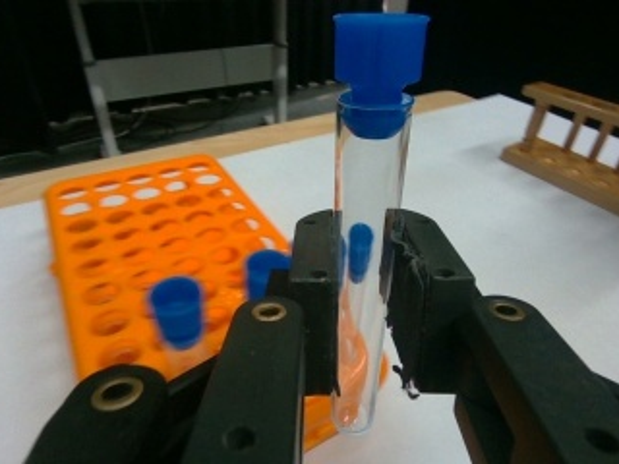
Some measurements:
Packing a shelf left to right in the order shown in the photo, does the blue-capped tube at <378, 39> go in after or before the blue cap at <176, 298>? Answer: After.
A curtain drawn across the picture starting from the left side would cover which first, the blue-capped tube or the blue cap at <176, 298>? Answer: The blue cap.
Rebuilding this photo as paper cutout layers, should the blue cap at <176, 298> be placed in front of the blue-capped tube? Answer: No.
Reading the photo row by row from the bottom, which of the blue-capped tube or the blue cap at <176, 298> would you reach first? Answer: The blue cap.
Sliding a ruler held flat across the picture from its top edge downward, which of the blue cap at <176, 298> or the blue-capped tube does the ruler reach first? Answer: The blue-capped tube.
